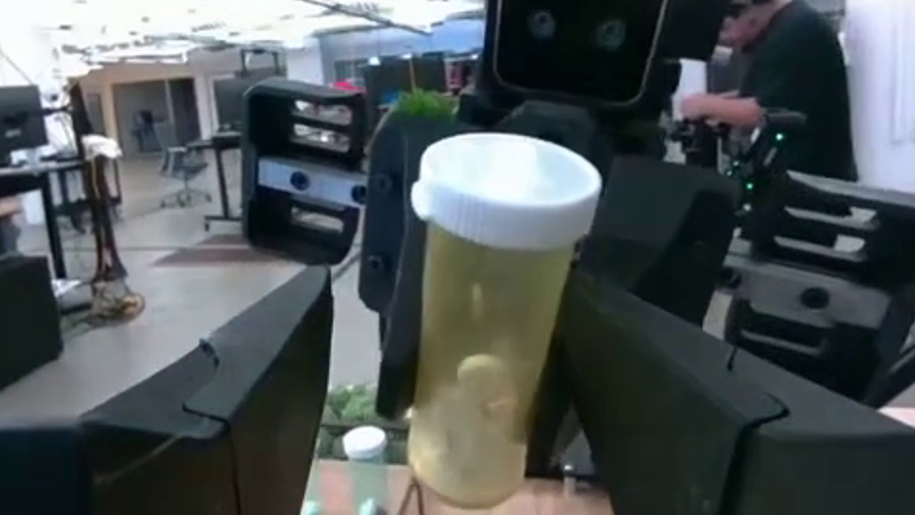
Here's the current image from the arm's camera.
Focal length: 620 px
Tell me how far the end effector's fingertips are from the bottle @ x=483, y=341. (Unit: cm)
1.9 centimeters.
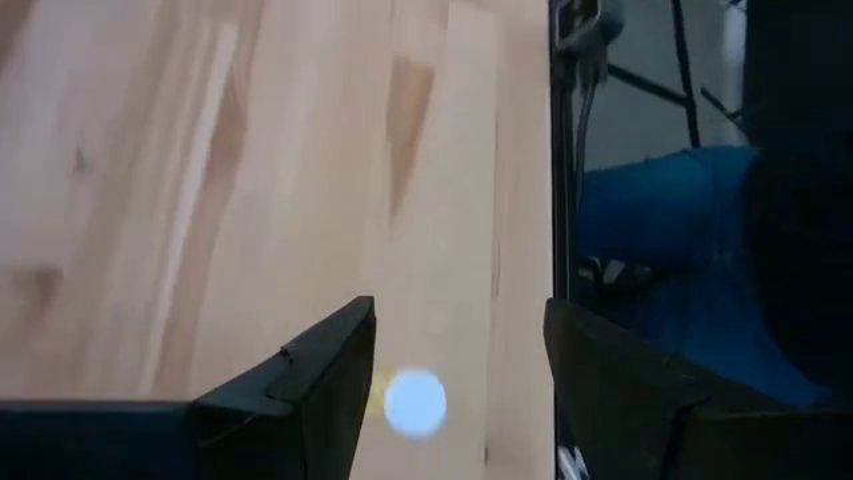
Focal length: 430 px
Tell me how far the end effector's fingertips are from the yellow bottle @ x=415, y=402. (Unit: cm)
15.7 centimeters.
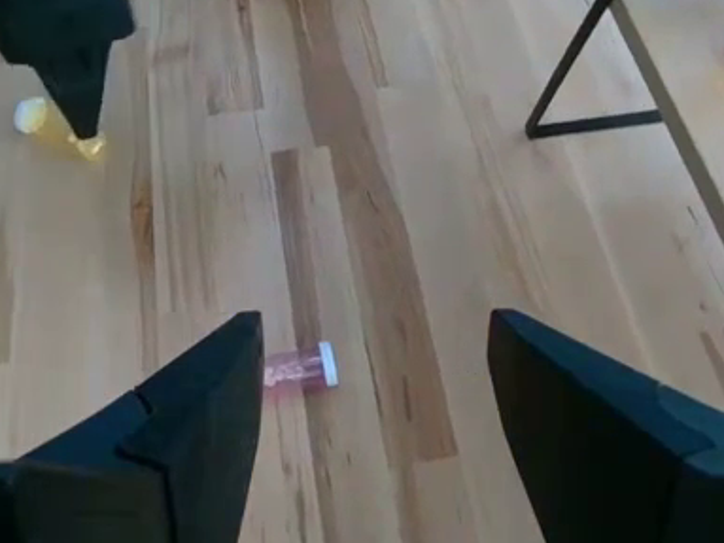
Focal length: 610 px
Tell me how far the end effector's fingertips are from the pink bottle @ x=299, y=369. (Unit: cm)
28.3 centimeters.
